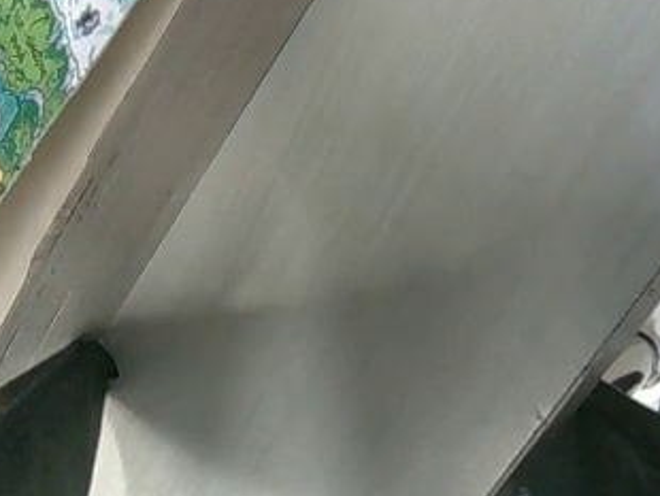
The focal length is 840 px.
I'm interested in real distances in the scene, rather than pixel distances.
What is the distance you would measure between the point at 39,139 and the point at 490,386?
6.6 centimetres

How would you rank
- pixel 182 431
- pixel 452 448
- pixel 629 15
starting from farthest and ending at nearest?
pixel 182 431 → pixel 452 448 → pixel 629 15

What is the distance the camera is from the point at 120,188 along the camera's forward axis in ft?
0.381

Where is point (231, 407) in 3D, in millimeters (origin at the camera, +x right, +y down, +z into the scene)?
(-16, 25, 131)

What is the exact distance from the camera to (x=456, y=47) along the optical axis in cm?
10.1

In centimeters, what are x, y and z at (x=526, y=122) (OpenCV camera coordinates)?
(2.3, -1.5, 9.7)

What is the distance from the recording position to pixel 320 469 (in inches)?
4.82

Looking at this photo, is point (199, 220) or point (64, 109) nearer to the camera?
point (64, 109)

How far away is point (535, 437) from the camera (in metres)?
0.103

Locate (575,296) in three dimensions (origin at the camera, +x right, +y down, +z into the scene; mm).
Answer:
(28, 6, 97)

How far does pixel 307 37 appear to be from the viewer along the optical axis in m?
0.113

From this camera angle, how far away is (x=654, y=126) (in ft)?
0.292

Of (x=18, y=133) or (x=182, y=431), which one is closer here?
(x=18, y=133)

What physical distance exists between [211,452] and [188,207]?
40mm

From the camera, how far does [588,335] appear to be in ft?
0.317

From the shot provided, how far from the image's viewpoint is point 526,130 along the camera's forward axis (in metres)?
0.097

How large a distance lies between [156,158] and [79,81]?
18 mm

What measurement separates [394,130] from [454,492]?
0.048 metres

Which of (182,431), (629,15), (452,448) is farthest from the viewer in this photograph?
(182,431)

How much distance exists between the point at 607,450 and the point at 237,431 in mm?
56

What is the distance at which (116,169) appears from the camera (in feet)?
0.368
